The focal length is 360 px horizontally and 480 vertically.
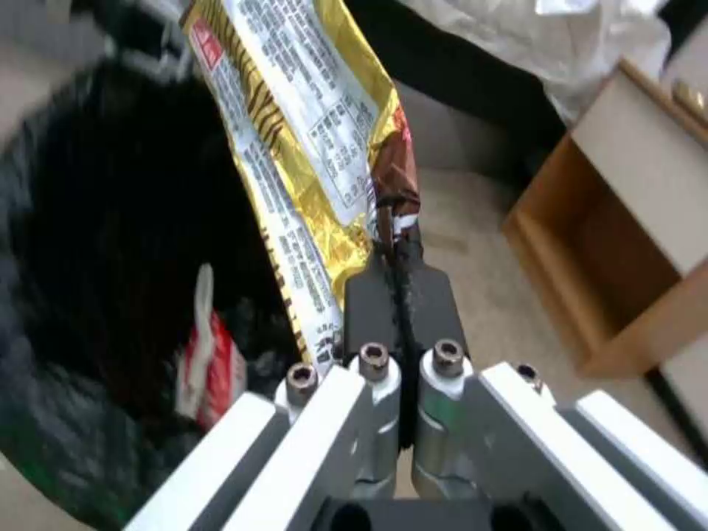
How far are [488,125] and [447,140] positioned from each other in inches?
6.09

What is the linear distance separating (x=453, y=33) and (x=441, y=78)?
90 millimetres

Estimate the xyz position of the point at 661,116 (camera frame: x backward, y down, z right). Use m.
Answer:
(-0.771, -0.242, 0.660)

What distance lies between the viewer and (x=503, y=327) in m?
0.849

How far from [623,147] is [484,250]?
0.359 metres

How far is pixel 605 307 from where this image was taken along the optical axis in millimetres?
1015

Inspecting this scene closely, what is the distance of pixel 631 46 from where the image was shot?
945 millimetres

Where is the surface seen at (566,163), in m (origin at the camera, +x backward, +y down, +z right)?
(-0.997, -0.214, 0.587)

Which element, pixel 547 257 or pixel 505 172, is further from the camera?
pixel 505 172

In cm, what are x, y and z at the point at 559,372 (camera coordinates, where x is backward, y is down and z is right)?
(-86.2, 19.2, 49.1)

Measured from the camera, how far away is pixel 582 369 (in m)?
0.877

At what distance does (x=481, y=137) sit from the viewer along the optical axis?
1.128 m

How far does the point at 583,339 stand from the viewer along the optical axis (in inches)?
34.59

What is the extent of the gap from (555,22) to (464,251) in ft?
1.401

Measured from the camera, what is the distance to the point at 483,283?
0.913m

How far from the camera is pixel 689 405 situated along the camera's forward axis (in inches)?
37.06

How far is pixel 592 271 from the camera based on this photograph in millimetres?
1114

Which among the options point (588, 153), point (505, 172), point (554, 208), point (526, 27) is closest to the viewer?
point (526, 27)

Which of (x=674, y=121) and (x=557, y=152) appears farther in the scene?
(x=557, y=152)

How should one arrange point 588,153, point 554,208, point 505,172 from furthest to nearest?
point 505,172
point 554,208
point 588,153

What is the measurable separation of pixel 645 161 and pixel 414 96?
52.3 cm

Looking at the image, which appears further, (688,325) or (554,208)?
(554,208)

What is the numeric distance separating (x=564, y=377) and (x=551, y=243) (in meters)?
0.350
